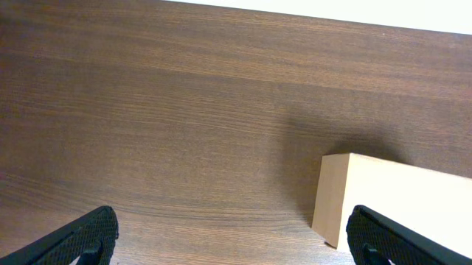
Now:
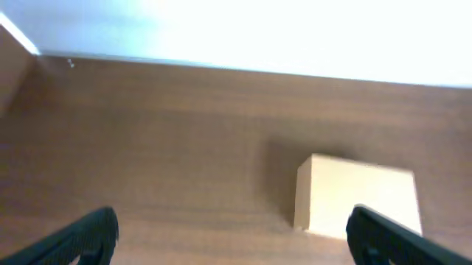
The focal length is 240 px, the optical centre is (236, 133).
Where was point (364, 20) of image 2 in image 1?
out of view
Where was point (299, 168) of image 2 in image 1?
[325, 157]
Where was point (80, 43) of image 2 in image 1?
out of view
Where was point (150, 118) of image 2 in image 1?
[136, 84]
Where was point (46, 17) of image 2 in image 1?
out of view
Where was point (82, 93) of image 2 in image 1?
[43, 46]
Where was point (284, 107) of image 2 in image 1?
[311, 71]
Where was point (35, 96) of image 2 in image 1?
out of view
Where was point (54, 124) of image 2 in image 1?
[13, 91]
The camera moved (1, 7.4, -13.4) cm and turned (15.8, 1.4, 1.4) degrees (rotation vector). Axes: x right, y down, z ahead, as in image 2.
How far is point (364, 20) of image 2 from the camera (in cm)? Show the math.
In image 1: out of view, so can't triangulate
Depth ≈ 51.4 cm
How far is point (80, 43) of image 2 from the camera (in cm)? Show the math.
In image 1: out of view, so can't triangulate
Depth ≈ 62.4 cm
